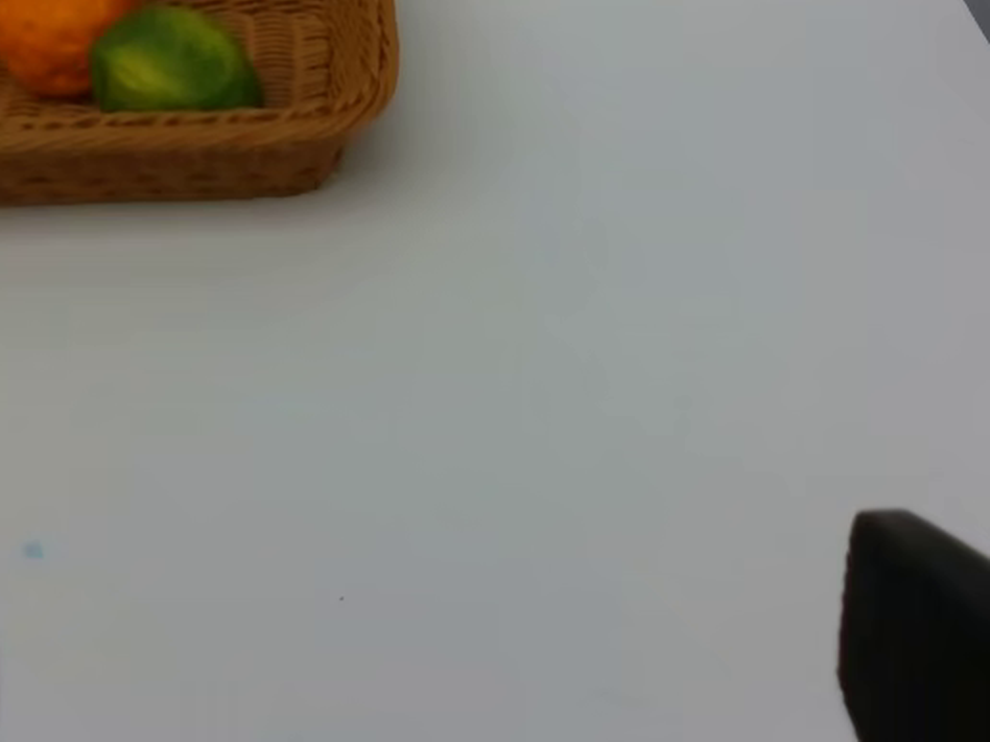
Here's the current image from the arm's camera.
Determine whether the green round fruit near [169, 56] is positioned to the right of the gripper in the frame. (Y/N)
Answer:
N
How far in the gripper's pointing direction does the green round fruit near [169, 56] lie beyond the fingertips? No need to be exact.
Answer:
16 in
